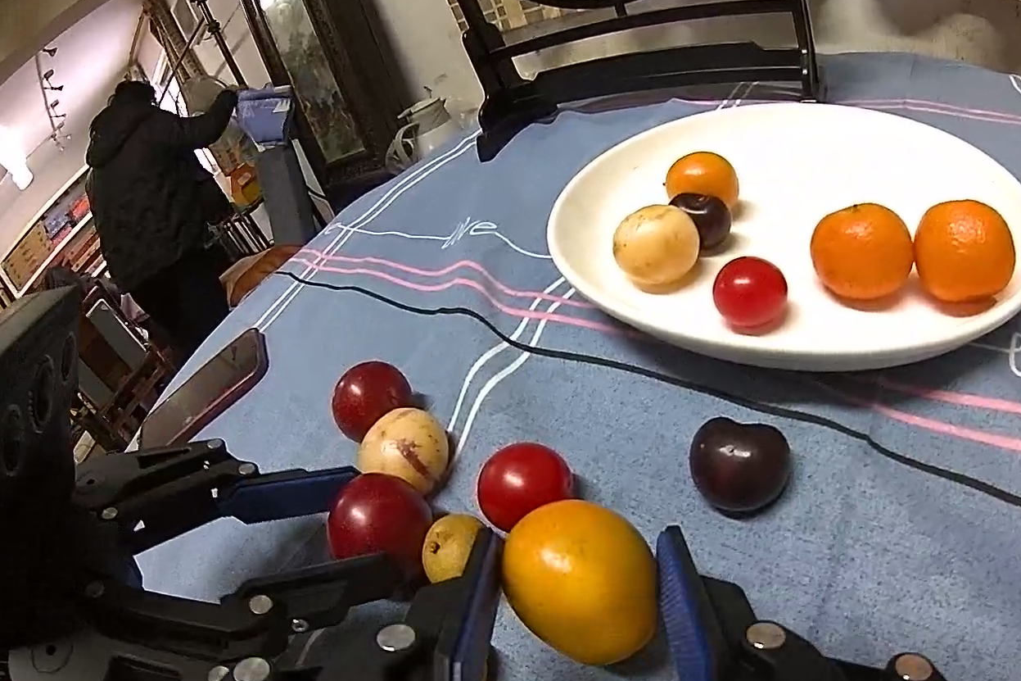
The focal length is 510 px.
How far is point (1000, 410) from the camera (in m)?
0.13
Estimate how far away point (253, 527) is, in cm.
21.7
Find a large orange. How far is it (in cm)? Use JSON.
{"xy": [578, 568], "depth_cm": 10.4}
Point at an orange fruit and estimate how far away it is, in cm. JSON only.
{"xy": [860, 242], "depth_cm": 16.3}
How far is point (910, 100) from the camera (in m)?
0.30
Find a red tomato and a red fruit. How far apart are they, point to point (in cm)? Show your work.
Red tomato: at (751, 291), depth ≈ 17.6 cm
Red fruit: at (523, 475), depth ≈ 15.8 cm
Offset across the image ≈ 10.4 cm
Depth offset = 17.6 - 15.8 = 1.8 cm
Straight-line distance = √(offset across the image² + depth offset²) = √(10.4² + 1.8²) = 10.6 cm
